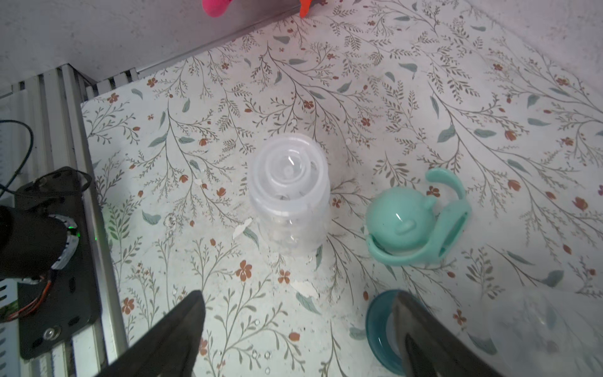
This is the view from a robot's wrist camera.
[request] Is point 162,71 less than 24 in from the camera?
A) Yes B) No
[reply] A) Yes
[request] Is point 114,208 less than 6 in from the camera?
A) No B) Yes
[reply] A) No
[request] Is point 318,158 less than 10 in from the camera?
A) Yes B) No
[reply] A) Yes
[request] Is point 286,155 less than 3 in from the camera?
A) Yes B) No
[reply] B) No
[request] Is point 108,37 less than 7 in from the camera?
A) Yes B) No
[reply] B) No
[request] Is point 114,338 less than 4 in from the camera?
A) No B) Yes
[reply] A) No
